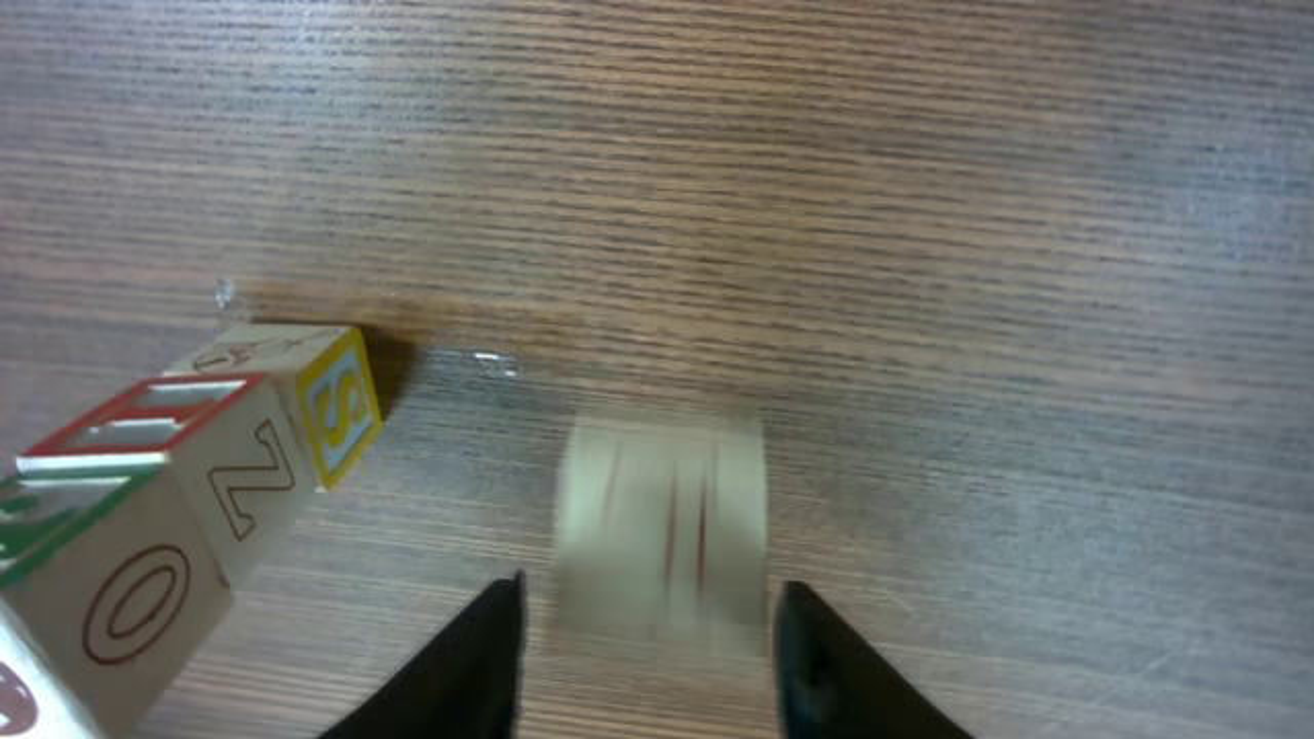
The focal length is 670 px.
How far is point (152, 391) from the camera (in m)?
0.13
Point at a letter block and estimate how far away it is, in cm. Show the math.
Location: (313, 360)
Opposite edges: (231, 329), (374, 435)
Span in the image = √((374 − 231)² + (435 − 329)²) = 178 px
Actual span ≈ 4.1 cm
Distance = focal length × actual span ÷ span in the image = 670 × 4.1 ÷ 178 = 15.4 cm
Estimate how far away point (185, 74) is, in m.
0.14
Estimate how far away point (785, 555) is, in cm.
18.2
